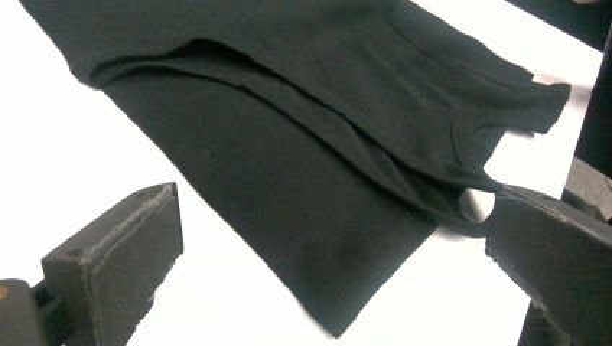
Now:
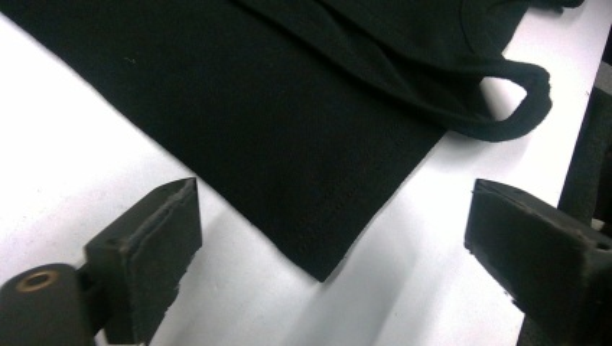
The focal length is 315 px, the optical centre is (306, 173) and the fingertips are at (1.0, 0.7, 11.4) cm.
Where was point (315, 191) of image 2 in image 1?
[334, 265]
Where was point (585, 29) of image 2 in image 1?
[552, 151]
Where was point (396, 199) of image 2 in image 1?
[398, 277]
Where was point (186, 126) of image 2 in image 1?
[242, 203]
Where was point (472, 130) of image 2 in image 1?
[458, 227]
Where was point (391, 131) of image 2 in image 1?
[395, 223]
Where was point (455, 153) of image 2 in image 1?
[445, 244]
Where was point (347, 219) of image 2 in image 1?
[359, 290]
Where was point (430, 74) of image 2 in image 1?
[426, 181]
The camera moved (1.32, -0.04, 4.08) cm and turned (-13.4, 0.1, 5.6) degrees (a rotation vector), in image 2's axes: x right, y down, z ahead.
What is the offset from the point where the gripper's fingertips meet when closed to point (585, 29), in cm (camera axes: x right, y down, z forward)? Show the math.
In image 1: (552, 151)
Lens distortion: small
With the camera's turn undone = (552, 151) rotated by (13.4, -0.1, -5.6) degrees = (557, 49)
Parallax in x = 557 - 585 = -28 px
Pixels from centre = 557 - 306 = 251 px
Depth = (focal length · move right - pixels from centre · move ahead) / parallax = (315 · 1.32 - 251 · 4.08) / (-28) = (415.8 - 1024.08) / (-28) = -608.28 / (-28) = 21.7 cm
Right of the camera ≈ 19.4 cm
Down from the camera ≈ -10.0 cm
Offset = (right, down, depth) - fingertips = (19.4, -10.0, 21.7) - (1.0, 0.7, 11.4) = (18.4, -10.7, 10.3) cm
If I closed now, would that point be between the fingertips? no
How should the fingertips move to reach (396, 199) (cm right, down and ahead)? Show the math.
In image 1: (398, 277)
Lens distortion: small
With the camera's turn undone = (398, 277) rotated by (13.4, -0.1, -5.6) degrees = (399, 191)
Parallax in y = 191 - 199 = -8 px, too small to triangulate
Estimated depth ≈ 13.0 cm
Right of the camera = (x - centre x) · depth / focal length = (396 - 306) · 13.0 / 315 = 3.7 cm
Down from the camera = (y - centre y) · depth / focal length = (199 - 173) · 13.0 / 315 = 1.1 cm
Offset = (right, down, depth) - fingertips = (3.7, 1.1, 13.0) - (1.0, 0.7, 11.4) = (2.7, 0.4, 1.6) cm
If I closed now, would that point be between the fingertips? maybe
